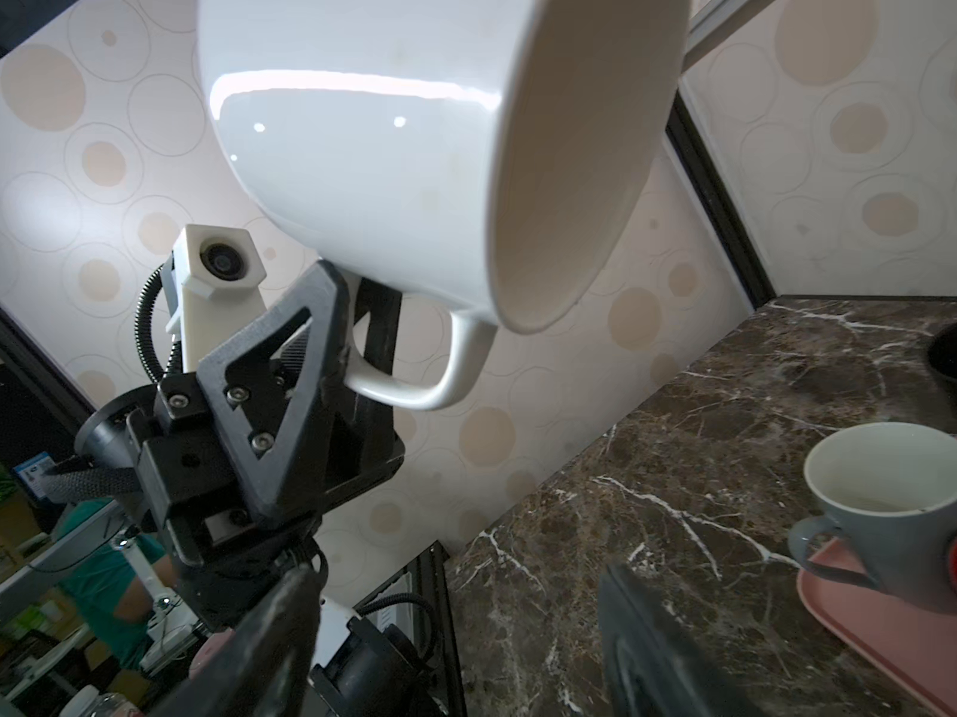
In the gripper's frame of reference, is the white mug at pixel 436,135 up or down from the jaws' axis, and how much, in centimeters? up 8.8 cm
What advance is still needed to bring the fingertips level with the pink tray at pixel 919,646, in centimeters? around 9.8 cm
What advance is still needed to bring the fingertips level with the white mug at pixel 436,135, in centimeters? around 0.8 cm
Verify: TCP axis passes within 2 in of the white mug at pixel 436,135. no
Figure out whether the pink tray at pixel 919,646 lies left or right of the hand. right
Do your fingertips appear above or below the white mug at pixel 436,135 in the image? below
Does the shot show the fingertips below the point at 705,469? yes
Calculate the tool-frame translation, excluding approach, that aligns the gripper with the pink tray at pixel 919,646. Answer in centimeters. right 30.6 cm; down 19.2 cm
